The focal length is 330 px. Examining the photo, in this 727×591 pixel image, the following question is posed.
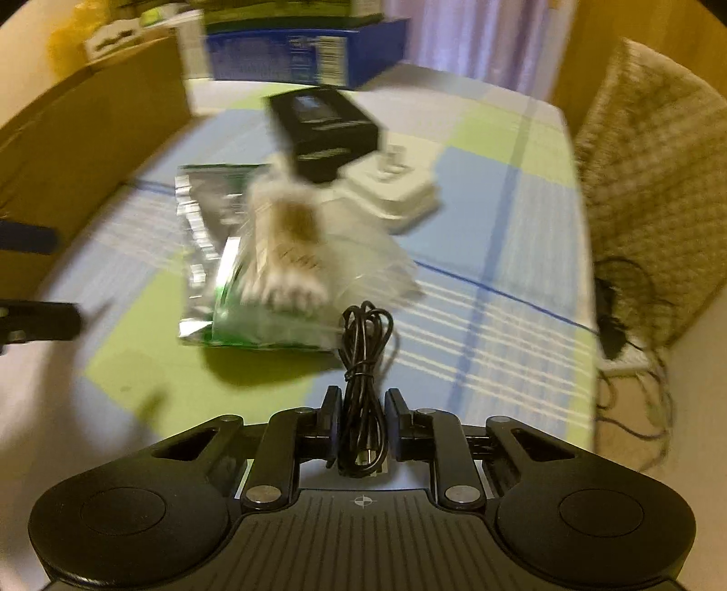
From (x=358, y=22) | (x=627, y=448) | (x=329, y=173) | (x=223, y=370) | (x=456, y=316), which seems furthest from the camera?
(x=627, y=448)

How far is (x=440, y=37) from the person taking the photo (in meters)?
0.986

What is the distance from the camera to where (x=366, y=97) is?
1.242 feet

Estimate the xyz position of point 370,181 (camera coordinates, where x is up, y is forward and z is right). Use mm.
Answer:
(95, 231, 6)

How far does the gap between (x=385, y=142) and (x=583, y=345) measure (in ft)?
0.848

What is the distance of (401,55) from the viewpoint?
0.468m

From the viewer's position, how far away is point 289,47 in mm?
357

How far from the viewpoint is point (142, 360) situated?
0.181 meters

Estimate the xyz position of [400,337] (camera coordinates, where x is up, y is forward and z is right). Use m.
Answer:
(-0.013, 0.197, 0.023)

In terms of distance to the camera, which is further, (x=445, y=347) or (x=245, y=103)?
(x=245, y=103)

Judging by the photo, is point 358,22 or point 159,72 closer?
point 159,72

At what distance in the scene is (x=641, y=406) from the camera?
47.7 cm

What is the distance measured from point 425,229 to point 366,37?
33.3 cm

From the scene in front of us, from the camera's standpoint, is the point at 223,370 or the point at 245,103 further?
the point at 245,103

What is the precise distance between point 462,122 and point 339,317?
1.051ft

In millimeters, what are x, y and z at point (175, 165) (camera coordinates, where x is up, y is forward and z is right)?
(159, 297, -198)

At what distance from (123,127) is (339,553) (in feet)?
1.330

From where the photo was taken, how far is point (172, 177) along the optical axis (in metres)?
0.286

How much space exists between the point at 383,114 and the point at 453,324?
0.929 feet

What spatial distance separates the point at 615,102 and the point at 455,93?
0.851ft

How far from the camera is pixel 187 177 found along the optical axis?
8.88 inches

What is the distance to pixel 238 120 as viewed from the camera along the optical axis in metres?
0.346

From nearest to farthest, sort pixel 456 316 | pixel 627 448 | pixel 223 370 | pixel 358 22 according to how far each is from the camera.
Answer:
pixel 223 370
pixel 456 316
pixel 358 22
pixel 627 448
